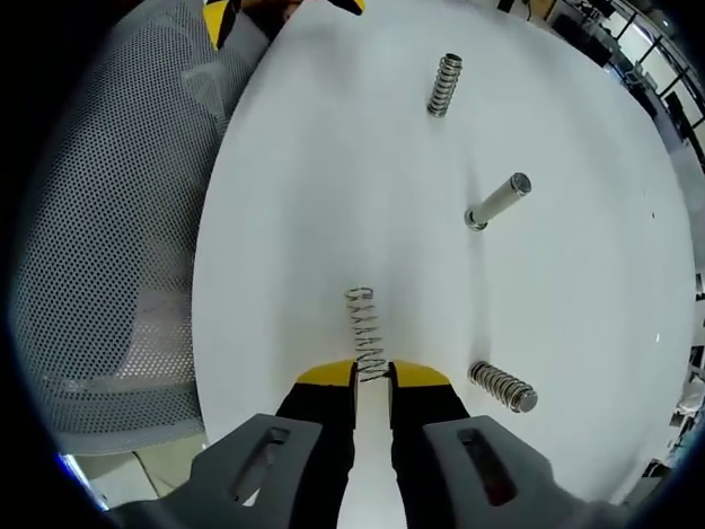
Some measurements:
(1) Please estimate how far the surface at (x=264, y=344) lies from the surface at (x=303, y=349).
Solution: 2.7 centimetres
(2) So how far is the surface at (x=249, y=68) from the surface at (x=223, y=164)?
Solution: 14.6 centimetres
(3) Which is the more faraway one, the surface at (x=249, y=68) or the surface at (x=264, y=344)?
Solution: the surface at (x=249, y=68)
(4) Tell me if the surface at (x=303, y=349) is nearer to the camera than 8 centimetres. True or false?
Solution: false
